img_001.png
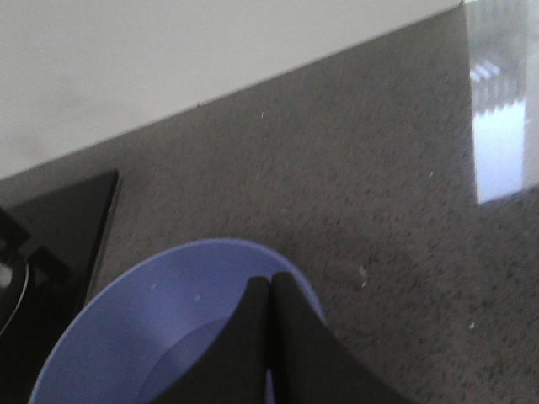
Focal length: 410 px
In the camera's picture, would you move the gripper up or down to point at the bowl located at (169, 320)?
Down.
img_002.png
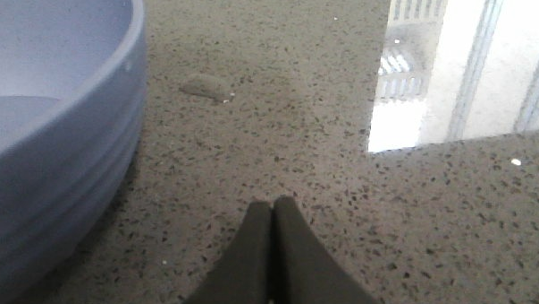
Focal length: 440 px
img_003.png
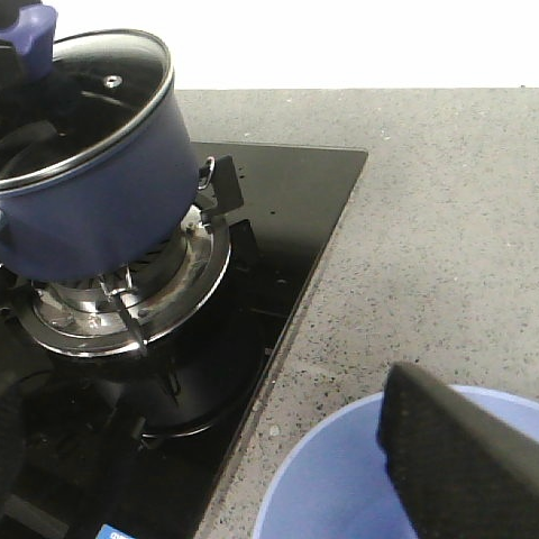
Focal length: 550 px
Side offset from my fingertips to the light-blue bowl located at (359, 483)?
Right 7cm.
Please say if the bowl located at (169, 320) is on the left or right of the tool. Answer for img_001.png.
Left.
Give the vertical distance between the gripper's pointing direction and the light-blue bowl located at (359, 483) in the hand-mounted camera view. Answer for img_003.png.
Down 11cm.
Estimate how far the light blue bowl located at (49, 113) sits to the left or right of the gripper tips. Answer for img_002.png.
Left 5cm.
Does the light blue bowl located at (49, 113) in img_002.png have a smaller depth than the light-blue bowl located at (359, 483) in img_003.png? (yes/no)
Yes.
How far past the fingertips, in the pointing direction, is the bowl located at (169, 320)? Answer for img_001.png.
12cm.
